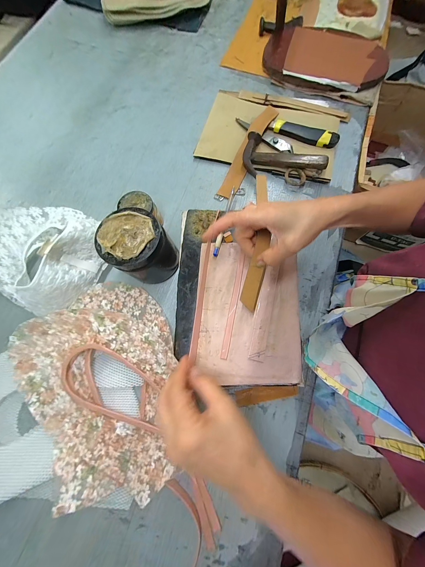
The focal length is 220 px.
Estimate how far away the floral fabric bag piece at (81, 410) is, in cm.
33.6
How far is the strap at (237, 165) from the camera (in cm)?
47.9
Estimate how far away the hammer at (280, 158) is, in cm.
45.8
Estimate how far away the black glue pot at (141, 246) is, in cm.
35.5
